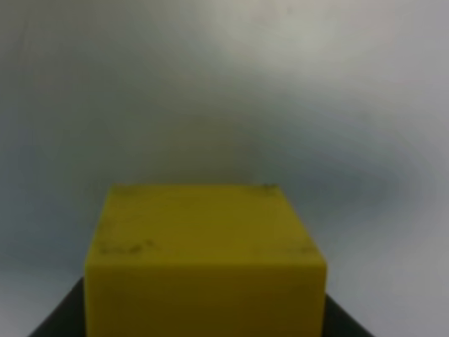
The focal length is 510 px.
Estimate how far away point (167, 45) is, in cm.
11.0
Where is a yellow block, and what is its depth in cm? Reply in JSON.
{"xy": [205, 279], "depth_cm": 8.2}
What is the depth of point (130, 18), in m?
0.11
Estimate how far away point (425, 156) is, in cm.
12.4
